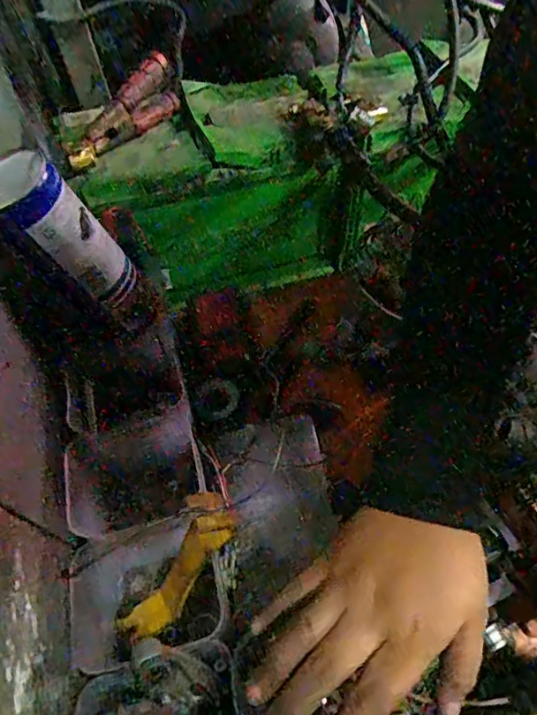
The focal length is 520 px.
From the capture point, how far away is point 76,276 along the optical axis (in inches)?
16.43

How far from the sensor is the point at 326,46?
2.491 feet

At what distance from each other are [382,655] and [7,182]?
0.41 meters

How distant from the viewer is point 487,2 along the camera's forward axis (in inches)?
21.91

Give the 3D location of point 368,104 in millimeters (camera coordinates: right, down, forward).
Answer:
(117, -295, 602)

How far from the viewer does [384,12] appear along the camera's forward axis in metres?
0.58

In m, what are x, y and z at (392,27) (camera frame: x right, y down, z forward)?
(0.145, -0.386, 0.604)

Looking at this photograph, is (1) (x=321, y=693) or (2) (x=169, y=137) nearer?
(1) (x=321, y=693)

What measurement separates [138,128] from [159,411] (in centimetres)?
30.9

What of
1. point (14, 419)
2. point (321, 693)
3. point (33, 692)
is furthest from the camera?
point (14, 419)

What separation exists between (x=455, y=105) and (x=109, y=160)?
1.194 ft

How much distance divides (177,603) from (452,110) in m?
0.55

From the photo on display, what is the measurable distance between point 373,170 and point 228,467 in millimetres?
350

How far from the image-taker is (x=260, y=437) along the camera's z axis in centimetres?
49.8

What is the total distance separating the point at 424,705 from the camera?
0.883ft

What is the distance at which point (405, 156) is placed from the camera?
0.56 m

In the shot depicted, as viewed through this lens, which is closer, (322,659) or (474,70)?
(322,659)

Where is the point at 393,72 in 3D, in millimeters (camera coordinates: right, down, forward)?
(148, -336, 610)

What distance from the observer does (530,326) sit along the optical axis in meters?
0.53

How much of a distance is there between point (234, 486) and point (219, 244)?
26.1 centimetres

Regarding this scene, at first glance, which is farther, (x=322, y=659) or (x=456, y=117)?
(x=456, y=117)

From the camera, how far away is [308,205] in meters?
0.57

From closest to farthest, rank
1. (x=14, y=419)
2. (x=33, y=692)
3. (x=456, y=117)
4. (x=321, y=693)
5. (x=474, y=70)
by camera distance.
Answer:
(x=321, y=693) → (x=33, y=692) → (x=14, y=419) → (x=456, y=117) → (x=474, y=70)
